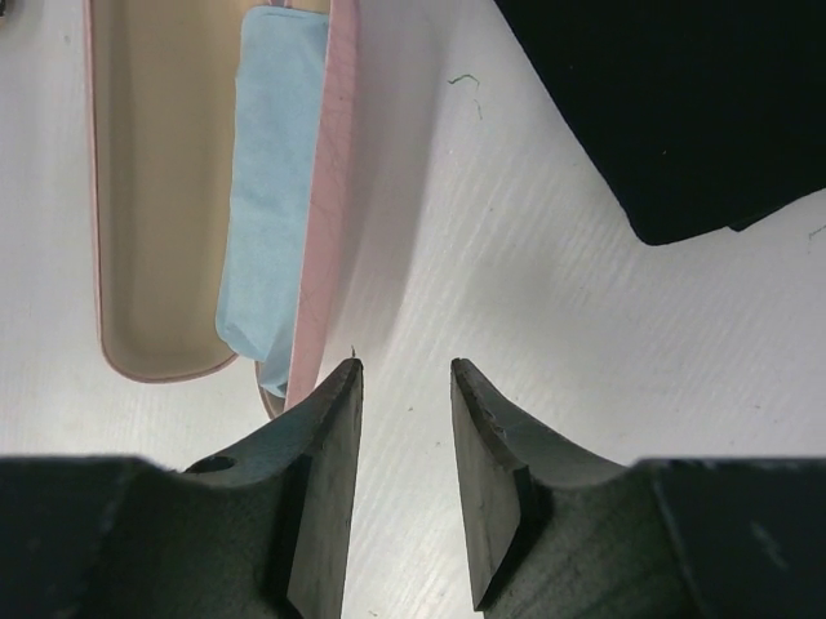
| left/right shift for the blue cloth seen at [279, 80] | Left: 4.6 cm. |
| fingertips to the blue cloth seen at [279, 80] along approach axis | 9.9 cm. |
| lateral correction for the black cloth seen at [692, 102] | Right. |
